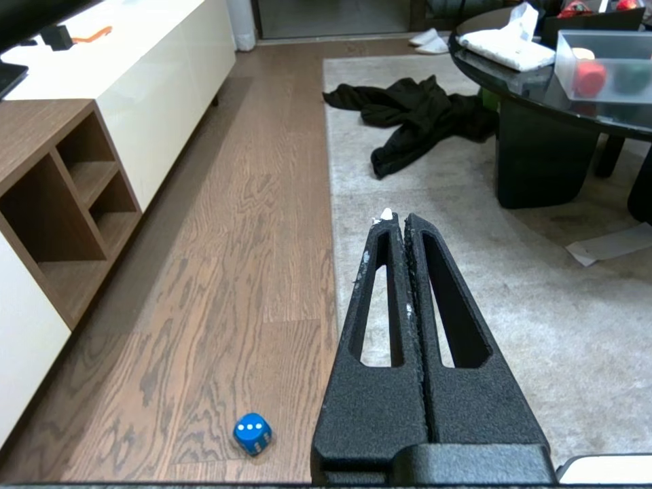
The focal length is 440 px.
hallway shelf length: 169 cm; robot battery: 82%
Input: distance camera the blue die at (253, 433)
Output: Depth: 732 millimetres.
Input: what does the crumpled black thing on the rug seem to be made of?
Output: fabric
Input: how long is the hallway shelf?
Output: the hallway shelf is 169 cm long.
Input: please estimate depth for the surface at (581, 96)
Output: The camera is 764 millimetres from the surface at (581, 96).
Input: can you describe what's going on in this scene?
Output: it's a view over a room with a wood floor on the left and a pale rug on the right, with a black gripper pointing into the middle. a small blue die sits on the wood floor near a white and brown cabinet, and some dark clothing is crumpled on the rug. on the right there's a dark round table with a clear plastic bin and a white packet on it.
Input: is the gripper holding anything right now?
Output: no, nothing
